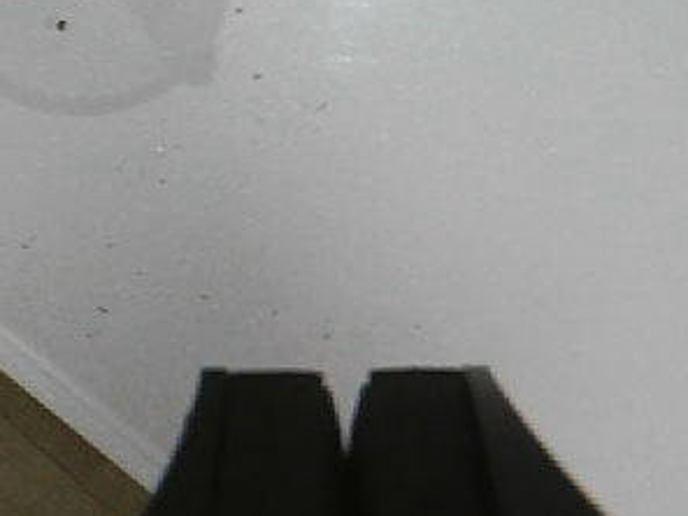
**Which is at less depth: the point at x=5, y=294 or the point at x=607, y=12?**
point at x=5, y=294

**Along the viewing direction, how far away is the point at x=561, y=445? I need it in inches. Leave out the unit.**
13.5

**How far away from the viewer does the point at x=428, y=12 sit? I need it in inches. Leave out the unit.**
15.0

